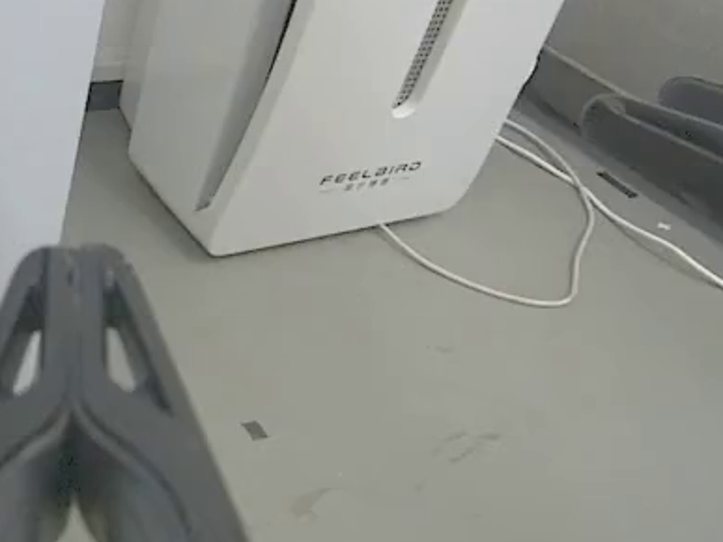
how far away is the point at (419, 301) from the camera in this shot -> Maybe 104.9 cm.
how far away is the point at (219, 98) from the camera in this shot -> Maybe 92.4 cm.
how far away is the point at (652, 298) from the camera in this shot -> Maybe 121.8 cm.
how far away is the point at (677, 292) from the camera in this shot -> Maybe 124.3 cm.
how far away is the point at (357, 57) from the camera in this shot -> Maybe 87.4 cm.
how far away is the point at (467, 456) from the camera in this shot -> Maybe 89.0 cm.
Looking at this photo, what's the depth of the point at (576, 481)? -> The point at (576, 481) sits about 91.8 cm away.
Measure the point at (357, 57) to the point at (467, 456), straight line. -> 37.7 cm or so.
